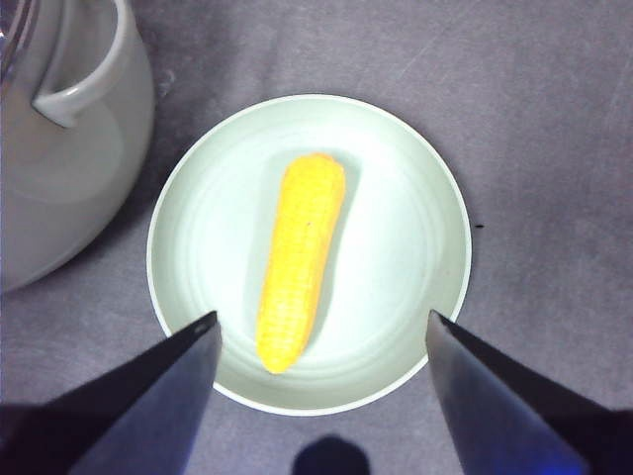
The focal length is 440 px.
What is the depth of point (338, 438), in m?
0.28
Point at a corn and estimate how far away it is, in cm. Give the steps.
Pixel: (313, 185)
Edge pixels: (269, 371), (321, 153)
Apparent span = sqrt((321 - 269)^2 + (371 - 153)^2) = 224 px
Physical span: about 13.4 cm
Distance = focal length * physical span / apparent span = 440 * 13.4 / 224 = 26.3 cm
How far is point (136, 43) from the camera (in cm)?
27.8
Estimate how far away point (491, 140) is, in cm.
30.7
